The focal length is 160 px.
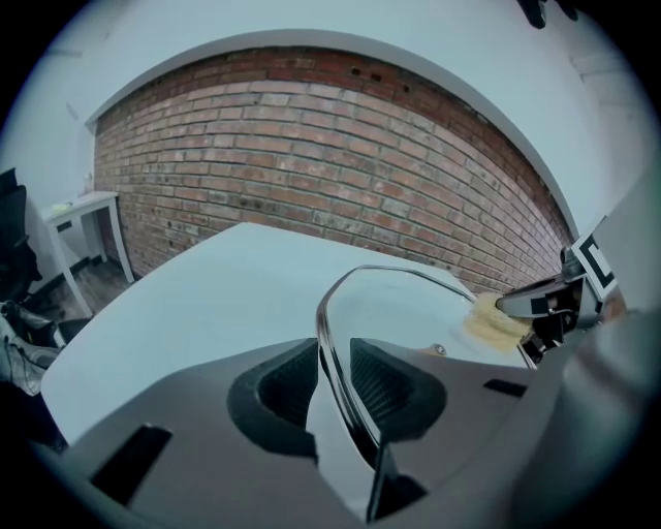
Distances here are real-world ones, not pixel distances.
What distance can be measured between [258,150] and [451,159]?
743 mm

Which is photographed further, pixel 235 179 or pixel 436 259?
pixel 436 259

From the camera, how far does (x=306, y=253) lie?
15.00 inches

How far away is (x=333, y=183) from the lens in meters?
0.527

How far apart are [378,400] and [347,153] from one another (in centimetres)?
61.9

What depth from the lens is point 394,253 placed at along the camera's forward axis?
0.640 metres

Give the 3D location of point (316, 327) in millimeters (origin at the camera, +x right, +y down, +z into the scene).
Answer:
(-21, 82, 190)

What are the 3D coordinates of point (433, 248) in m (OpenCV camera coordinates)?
(0.445, -0.064, 0.621)

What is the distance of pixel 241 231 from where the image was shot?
397mm

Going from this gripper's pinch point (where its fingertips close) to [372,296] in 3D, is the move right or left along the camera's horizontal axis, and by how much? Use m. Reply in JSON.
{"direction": "right", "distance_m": 0.066}

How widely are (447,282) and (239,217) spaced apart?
0.830m

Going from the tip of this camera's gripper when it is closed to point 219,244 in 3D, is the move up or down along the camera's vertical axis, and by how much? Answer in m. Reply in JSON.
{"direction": "up", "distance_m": 0.095}

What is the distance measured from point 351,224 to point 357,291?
14.46 inches

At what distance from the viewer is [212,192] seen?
537 millimetres

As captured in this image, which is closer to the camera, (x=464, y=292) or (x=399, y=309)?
(x=399, y=309)

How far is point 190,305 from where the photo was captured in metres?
0.156

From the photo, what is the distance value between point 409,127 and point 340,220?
44.0 centimetres

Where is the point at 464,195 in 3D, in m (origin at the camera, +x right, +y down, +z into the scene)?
(0.555, -0.284, 0.514)

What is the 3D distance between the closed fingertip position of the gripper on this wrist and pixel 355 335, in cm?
9.9

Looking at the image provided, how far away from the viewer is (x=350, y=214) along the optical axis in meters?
0.575

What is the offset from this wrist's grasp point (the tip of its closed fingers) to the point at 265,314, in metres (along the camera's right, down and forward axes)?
(-0.095, 0.014, 0.078)

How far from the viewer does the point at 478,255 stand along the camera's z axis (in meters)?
0.626

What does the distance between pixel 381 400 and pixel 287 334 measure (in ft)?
0.429

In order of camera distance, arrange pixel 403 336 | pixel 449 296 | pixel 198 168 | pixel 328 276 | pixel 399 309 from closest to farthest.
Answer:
1. pixel 403 336
2. pixel 399 309
3. pixel 328 276
4. pixel 449 296
5. pixel 198 168

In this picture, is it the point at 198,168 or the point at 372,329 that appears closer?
the point at 372,329

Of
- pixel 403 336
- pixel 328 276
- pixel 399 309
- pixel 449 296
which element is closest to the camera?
pixel 403 336

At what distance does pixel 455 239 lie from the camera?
23.50 inches
